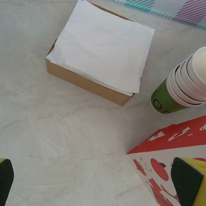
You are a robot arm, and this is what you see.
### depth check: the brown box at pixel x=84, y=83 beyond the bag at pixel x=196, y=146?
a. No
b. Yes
b.

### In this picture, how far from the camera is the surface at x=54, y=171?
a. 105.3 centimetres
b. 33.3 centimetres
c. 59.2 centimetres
b.

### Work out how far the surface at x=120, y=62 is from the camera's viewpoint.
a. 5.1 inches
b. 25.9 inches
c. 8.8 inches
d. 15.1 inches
d.

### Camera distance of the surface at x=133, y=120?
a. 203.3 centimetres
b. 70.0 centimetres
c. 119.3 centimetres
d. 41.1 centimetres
d.

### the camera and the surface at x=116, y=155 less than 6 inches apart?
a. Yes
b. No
b.

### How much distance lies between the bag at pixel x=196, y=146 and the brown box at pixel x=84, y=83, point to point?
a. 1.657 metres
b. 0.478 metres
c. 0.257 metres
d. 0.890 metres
c.

